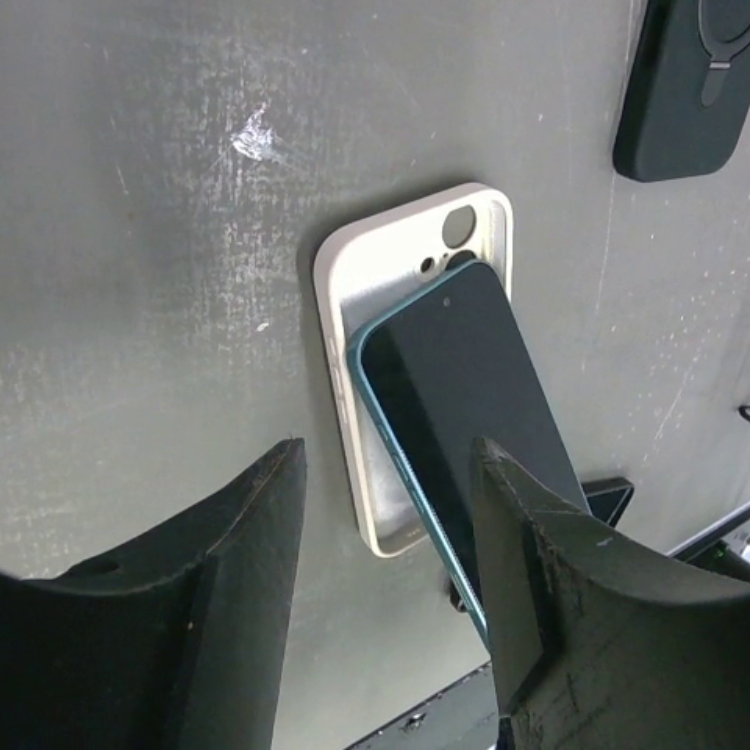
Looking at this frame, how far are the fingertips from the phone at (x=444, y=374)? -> About 7.1 cm
